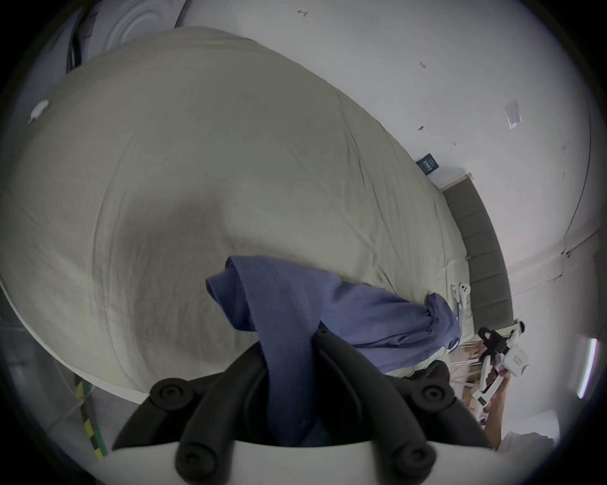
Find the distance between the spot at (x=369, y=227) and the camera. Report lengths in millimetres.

351

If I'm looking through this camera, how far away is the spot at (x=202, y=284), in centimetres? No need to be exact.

16

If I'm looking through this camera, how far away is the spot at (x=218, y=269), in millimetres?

171

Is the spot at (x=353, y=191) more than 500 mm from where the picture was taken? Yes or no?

no

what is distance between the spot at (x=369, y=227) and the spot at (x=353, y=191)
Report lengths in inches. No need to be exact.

3

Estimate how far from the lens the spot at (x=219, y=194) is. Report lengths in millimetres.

199

